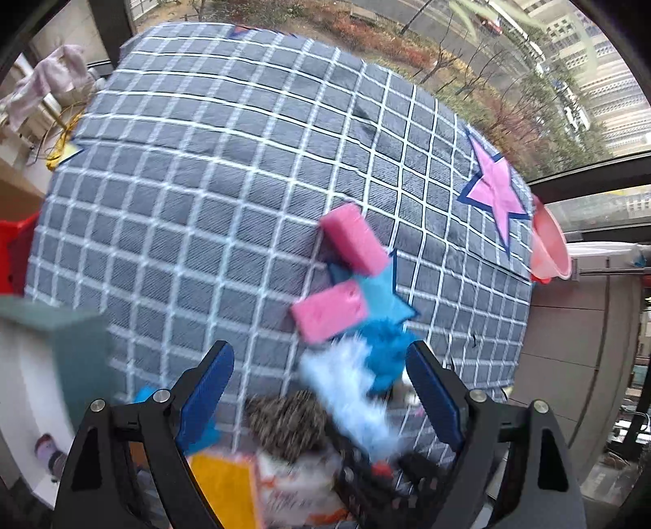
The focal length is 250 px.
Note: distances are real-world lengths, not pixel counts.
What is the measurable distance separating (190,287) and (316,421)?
0.574 feet

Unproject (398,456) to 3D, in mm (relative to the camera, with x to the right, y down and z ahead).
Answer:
(79, 178, 193)

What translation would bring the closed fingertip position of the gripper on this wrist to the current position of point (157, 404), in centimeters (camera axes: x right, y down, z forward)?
(-5.3, 0.7, -6.8)

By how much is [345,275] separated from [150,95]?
32.6 cm

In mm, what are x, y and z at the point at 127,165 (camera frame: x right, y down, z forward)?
(-206, -121, 189)

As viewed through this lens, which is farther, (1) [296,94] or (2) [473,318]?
(2) [473,318]

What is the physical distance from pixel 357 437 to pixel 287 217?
222mm

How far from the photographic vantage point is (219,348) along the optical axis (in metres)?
0.099

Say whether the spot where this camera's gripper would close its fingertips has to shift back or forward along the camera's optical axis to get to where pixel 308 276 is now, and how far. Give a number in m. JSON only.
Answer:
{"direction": "forward", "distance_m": 0.117}

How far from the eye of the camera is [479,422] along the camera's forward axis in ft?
0.180

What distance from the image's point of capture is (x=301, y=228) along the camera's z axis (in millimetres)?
245

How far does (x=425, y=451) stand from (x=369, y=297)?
277mm

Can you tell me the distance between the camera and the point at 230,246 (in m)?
0.226

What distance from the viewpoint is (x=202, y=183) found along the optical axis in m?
0.216

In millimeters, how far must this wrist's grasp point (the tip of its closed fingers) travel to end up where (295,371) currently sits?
130

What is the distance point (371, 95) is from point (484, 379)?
0.467 m

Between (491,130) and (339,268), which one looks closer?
(339,268)

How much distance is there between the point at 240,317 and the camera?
0.228 metres

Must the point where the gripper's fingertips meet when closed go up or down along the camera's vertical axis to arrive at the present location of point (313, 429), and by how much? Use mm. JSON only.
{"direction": "down", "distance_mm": 110}

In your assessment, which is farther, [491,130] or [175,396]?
[491,130]

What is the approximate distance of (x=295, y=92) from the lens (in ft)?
0.785

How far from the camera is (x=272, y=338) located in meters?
0.237

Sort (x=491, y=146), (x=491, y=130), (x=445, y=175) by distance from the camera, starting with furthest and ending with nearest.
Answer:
1. (x=491, y=130)
2. (x=491, y=146)
3. (x=445, y=175)

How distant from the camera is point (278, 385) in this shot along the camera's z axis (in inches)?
9.36

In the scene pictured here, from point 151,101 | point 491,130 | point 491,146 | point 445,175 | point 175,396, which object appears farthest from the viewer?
point 491,130

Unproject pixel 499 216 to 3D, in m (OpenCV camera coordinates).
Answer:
(0.307, -0.105, 0.336)

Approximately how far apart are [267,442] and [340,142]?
328 millimetres
